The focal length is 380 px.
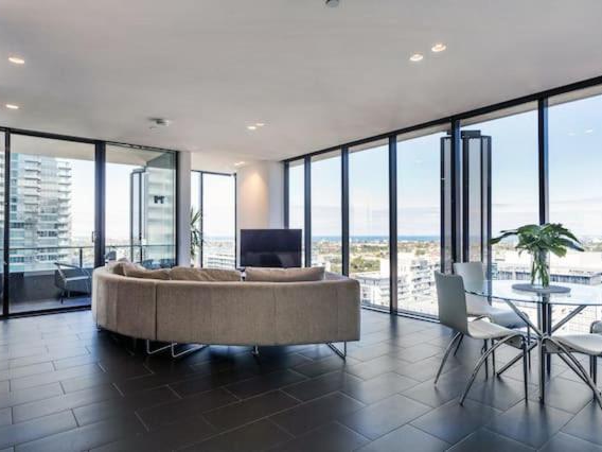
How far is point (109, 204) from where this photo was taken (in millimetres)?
6221

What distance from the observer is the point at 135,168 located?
657 cm

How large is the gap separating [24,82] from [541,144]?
5225mm

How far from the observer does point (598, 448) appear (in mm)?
2018

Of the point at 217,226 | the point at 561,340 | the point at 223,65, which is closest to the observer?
the point at 561,340

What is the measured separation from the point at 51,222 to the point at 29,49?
11.3ft

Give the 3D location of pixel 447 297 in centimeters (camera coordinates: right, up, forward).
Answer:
(113, -55, 288)

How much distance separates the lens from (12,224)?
5.46 m

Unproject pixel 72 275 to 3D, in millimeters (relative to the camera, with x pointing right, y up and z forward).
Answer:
(-3554, -768, 6004)

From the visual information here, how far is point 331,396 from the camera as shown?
2.71m

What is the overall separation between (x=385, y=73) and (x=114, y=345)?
3831mm

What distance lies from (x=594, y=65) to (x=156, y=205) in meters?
6.31

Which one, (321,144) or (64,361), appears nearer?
(64,361)

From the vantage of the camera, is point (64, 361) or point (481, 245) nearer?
point (64, 361)

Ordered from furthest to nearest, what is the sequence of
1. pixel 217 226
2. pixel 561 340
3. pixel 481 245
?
1. pixel 217 226
2. pixel 481 245
3. pixel 561 340

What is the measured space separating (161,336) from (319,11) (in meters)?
3.05

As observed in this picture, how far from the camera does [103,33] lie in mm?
2794

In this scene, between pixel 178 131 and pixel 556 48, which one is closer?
pixel 556 48

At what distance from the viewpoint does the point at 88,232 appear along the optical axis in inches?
239

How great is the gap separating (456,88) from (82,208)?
557 cm

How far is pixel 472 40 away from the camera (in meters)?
2.85

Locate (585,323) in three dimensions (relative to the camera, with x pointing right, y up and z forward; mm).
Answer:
(2855, -973, 3709)

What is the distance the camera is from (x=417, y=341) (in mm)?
4023
